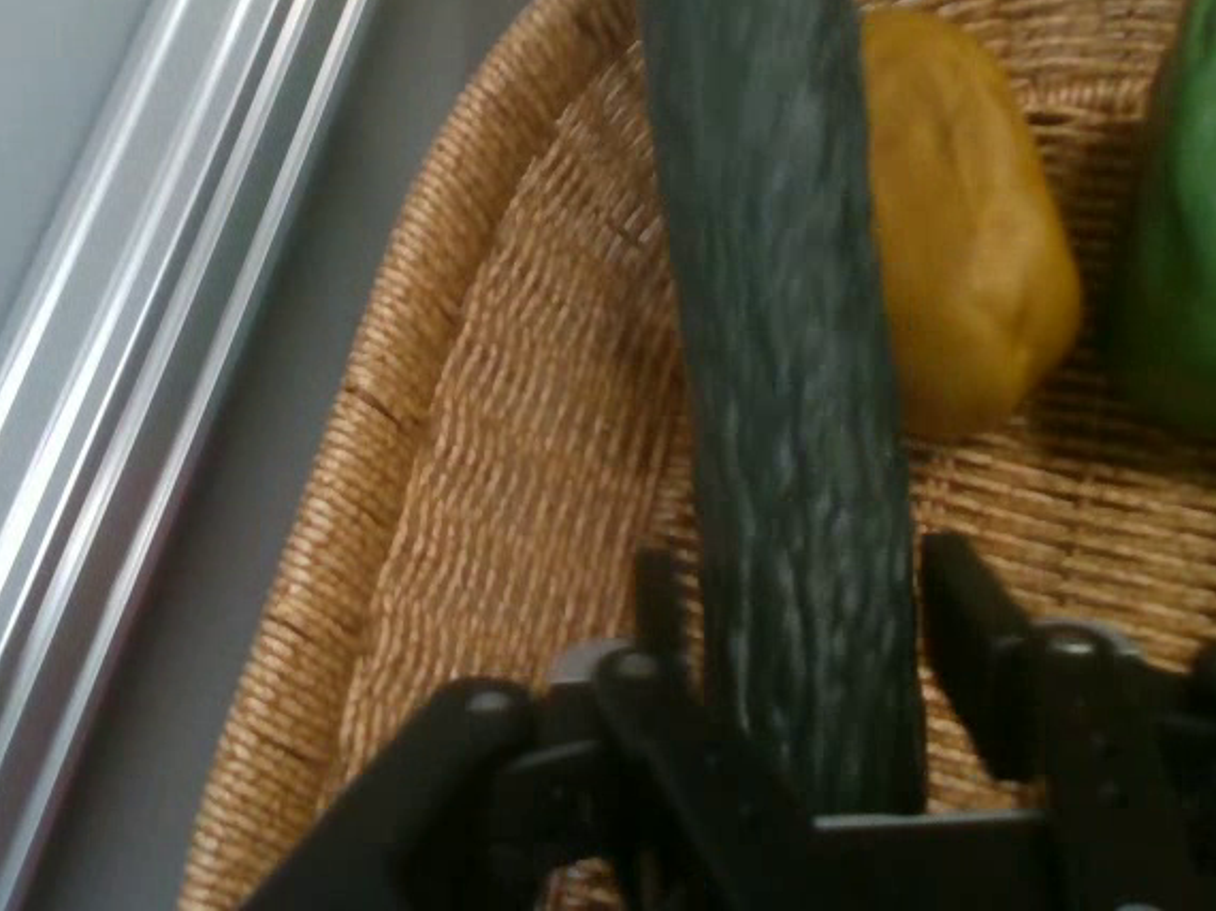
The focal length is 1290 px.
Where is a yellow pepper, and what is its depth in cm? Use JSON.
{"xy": [963, 250], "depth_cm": 23.5}
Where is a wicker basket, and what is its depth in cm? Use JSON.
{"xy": [442, 530], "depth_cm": 28.1}
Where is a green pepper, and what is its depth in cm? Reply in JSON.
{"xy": [1197, 250], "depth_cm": 22.0}
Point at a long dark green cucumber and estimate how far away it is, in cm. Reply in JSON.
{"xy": [771, 272], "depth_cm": 16.4}
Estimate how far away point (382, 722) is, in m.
0.267
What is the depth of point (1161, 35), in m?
0.290
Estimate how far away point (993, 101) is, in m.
0.247
